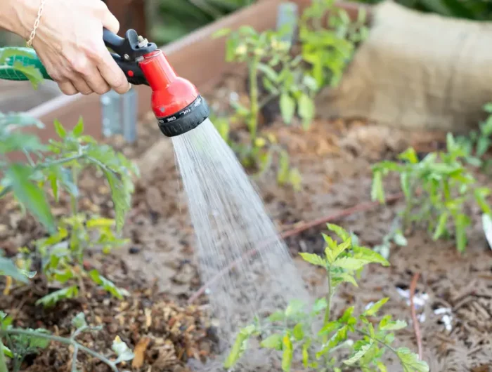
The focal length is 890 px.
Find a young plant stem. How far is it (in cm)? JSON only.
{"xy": [254, 98], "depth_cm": 147.2}
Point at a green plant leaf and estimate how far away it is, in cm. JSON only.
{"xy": [30, 194], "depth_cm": 76.5}
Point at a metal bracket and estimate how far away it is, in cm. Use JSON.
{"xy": [119, 114], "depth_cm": 152.5}
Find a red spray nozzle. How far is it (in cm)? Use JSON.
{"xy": [162, 82], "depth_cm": 99.0}
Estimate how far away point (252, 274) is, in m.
1.27
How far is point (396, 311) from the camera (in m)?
1.19
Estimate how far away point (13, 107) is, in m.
1.61
